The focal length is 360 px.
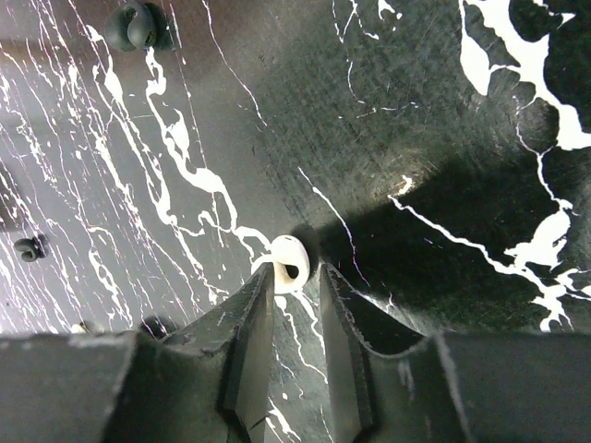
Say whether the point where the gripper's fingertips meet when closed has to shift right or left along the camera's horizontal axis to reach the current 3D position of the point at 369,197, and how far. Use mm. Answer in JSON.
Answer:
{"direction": "right", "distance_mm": 27}

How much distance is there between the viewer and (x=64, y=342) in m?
0.034

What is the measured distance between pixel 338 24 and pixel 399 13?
2.1 centimetres

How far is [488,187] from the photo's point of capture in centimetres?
10.6

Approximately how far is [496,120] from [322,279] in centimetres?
7.8

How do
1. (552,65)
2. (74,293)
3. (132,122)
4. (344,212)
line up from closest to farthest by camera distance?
(552,65) → (344,212) → (132,122) → (74,293)

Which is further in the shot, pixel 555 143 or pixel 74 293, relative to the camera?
pixel 74 293

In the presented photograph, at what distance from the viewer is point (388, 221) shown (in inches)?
5.06

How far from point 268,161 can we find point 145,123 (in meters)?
0.089

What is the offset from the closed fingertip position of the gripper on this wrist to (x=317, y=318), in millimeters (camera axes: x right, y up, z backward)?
(10, -23, -15)

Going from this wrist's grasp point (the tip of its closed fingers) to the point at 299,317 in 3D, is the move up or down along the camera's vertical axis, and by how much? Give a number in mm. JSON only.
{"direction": "down", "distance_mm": 24}

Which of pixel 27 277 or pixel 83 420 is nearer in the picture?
pixel 83 420

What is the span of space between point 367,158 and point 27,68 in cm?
28.3

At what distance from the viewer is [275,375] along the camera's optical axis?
7.66 inches

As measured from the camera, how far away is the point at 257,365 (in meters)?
0.098

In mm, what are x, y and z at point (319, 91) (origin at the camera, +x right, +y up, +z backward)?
(7, 48, -129)

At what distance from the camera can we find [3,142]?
348 mm

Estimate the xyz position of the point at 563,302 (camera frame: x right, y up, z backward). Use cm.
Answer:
(7.6, -2.2, -10.3)

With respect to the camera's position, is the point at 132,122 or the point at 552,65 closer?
the point at 552,65

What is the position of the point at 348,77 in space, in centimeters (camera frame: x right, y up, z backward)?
(1.7, 5.0, -12.2)

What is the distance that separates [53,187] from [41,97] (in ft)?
0.250

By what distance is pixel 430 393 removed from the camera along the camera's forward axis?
3.5 centimetres

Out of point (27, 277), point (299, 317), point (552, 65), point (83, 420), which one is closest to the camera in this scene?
point (83, 420)

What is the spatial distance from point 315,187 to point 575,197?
8.3 centimetres

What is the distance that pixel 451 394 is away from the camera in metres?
0.031

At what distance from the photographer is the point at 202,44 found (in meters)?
0.156

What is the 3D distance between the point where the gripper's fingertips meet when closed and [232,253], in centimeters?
4.9
